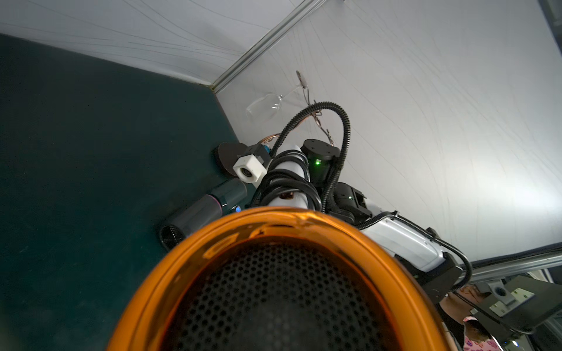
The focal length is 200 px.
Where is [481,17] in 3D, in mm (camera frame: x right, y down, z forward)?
(573, -399, 552)

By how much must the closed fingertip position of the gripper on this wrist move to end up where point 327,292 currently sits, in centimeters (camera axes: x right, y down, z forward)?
(1.7, -1.2, -3.0)

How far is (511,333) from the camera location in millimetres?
508

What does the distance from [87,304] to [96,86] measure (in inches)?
14.77

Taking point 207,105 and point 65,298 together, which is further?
point 207,105

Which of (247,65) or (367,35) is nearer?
(367,35)

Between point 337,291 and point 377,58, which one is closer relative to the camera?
point 337,291

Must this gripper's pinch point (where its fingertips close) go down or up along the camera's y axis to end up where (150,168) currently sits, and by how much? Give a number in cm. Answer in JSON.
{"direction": "up", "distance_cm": 5.1}

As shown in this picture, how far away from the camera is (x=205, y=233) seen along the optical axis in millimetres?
72

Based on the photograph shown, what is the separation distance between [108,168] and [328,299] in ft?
1.43

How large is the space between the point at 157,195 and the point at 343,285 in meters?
0.44

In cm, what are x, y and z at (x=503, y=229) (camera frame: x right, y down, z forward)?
(73.0, 18.2, 63.5)

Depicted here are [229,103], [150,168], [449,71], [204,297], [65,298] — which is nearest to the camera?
[204,297]

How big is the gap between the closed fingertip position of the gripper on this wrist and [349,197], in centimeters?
29.8

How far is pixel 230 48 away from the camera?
0.68 meters

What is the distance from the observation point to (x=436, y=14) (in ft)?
1.90

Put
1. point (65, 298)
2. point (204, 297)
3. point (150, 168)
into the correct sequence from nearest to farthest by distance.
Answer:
point (204, 297) < point (65, 298) < point (150, 168)

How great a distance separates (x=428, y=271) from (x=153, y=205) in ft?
1.85

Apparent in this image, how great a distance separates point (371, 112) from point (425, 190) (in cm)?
31.7

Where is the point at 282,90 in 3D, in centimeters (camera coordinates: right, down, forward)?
(1.7, -28.6, 76.3)

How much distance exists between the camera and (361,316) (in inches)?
2.36

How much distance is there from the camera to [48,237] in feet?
0.85

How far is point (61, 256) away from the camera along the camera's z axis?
0.857 ft

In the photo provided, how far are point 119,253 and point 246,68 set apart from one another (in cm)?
70.3

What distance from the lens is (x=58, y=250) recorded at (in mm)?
262

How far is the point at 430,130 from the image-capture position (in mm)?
642

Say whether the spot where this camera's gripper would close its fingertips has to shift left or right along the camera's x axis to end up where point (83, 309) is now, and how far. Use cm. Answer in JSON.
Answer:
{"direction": "left", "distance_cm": 25.5}
